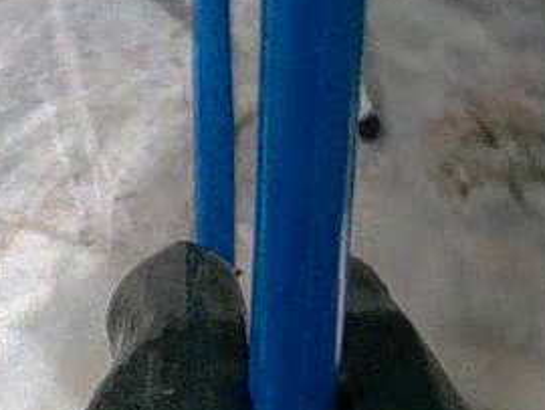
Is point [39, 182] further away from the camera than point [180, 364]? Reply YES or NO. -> YES
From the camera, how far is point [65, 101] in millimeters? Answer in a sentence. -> That's 799 mm.
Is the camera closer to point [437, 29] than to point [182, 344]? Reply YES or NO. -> NO
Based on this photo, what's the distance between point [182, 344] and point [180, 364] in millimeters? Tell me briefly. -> Around 3 mm, point to point.
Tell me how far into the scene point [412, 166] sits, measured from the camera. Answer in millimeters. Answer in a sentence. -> I'd say 900 mm.
